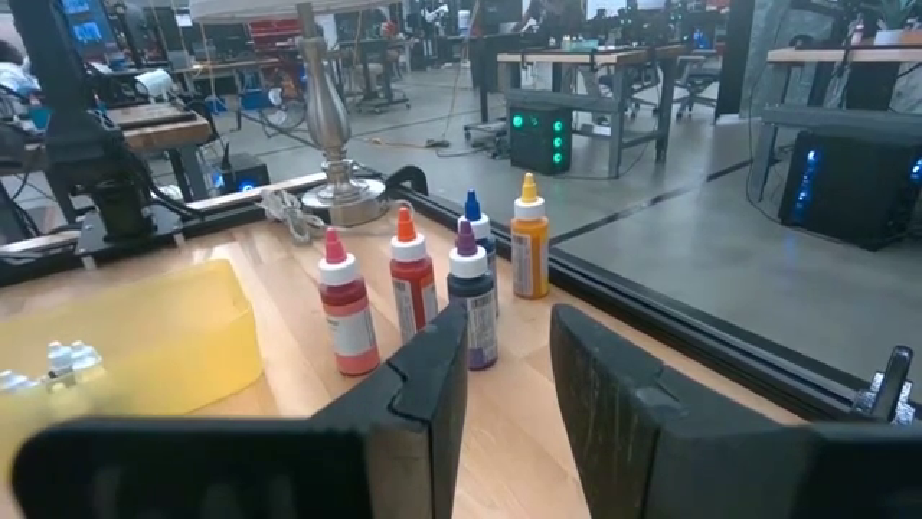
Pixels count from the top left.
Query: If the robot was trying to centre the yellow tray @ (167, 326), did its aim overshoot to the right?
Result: Yes.
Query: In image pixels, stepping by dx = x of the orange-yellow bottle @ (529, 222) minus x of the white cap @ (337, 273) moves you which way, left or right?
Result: Right.
